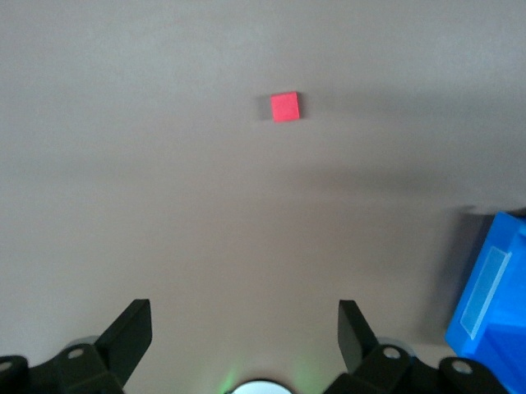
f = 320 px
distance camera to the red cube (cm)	42.6
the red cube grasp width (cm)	3.6
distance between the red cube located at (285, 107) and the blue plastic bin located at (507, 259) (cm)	37.7
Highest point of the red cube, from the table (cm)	3.5
